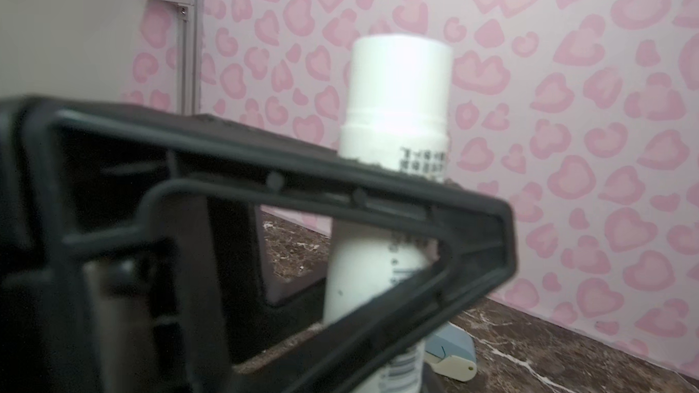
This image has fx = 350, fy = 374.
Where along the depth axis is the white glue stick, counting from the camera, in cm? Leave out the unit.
7.1
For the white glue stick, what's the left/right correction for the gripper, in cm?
0.8 to the right
